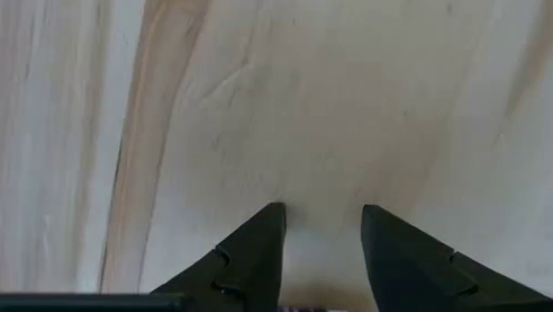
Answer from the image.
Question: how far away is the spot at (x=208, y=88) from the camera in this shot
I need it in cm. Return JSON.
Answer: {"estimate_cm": 9.5}

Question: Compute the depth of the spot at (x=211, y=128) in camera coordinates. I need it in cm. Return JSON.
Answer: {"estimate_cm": 9.8}

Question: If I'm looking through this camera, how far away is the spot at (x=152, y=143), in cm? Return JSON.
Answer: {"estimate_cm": 9.9}

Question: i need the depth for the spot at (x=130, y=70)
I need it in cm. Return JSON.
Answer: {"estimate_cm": 9.4}

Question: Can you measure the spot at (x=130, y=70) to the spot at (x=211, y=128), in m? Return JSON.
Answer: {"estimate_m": 0.025}

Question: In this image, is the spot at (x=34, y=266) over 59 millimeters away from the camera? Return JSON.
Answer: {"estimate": true}

